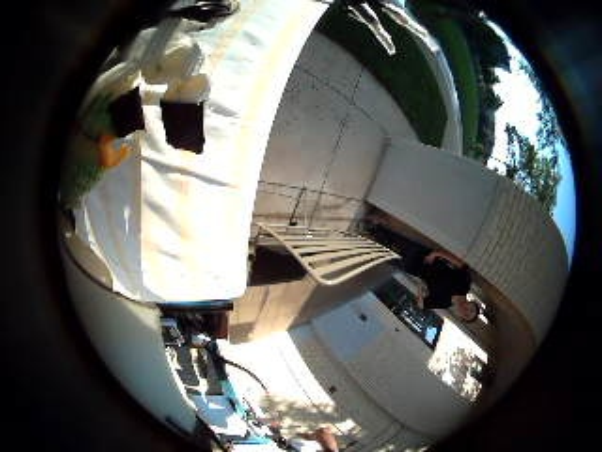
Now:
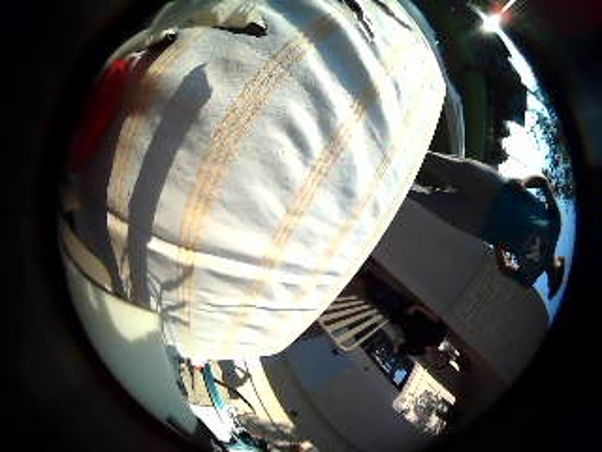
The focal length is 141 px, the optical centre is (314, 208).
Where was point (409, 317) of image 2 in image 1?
[429, 266]
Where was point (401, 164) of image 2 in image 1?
[274, 9]
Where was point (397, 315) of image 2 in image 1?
[416, 266]
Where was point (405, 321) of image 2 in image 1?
[426, 271]
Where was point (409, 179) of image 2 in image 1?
[299, 20]
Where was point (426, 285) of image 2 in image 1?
[440, 226]
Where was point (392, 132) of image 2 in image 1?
out of view
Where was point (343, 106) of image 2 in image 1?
out of view
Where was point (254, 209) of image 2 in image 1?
out of view
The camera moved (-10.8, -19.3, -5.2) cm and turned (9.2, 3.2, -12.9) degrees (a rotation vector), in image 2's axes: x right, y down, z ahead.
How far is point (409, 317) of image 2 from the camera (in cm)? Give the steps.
Same point in image 1: (429, 266)
Lens distortion: too large to triangulate
Depth ≈ 106.5 cm
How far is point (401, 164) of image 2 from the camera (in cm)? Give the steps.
Same point in image 1: (274, 9)
Lens distortion: too large to triangulate
Depth ≈ 15.4 cm
